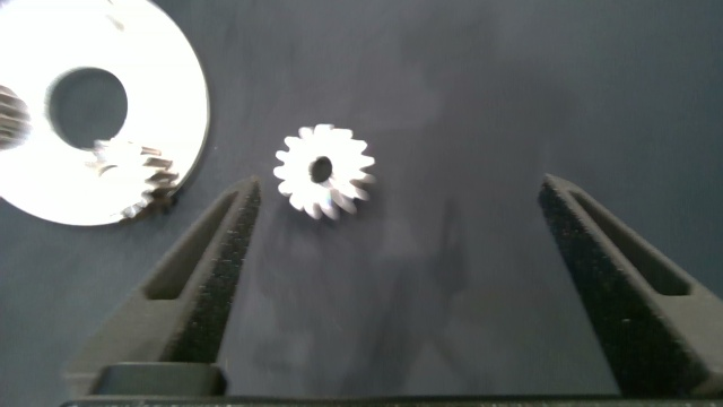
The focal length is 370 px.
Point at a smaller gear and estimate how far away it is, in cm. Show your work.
Location: (322, 174)
Edges: (273, 171), (364, 171)
Size in pixels = 364 - 273 = 91 px
Actual size ≈ 4.8 cm
Depth = focal length * actual size / size in pixels = 370 * 4.8 / 91 = 19.5 cm
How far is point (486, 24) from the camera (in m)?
0.222
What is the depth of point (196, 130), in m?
0.211
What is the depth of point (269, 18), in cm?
21.5
